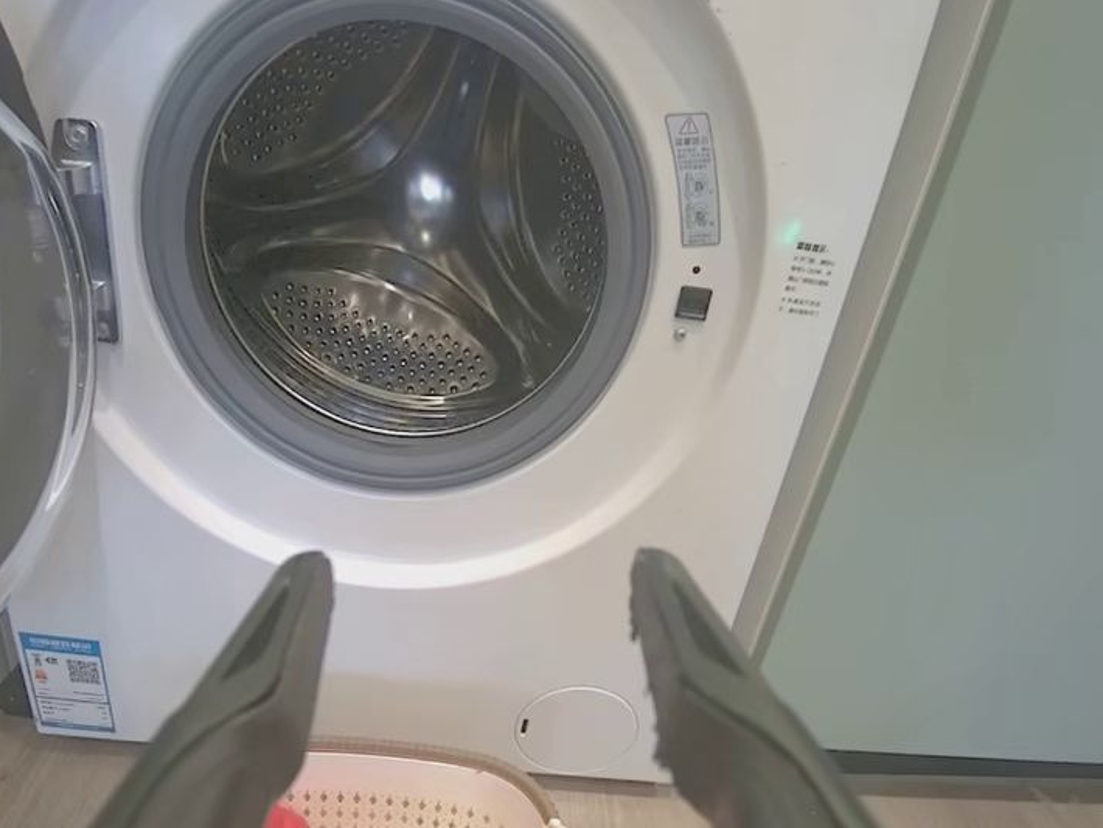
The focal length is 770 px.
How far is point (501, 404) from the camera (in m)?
0.560
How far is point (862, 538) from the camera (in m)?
0.612
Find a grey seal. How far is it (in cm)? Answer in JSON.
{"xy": [398, 466], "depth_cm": 58.8}
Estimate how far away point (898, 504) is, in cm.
59.7
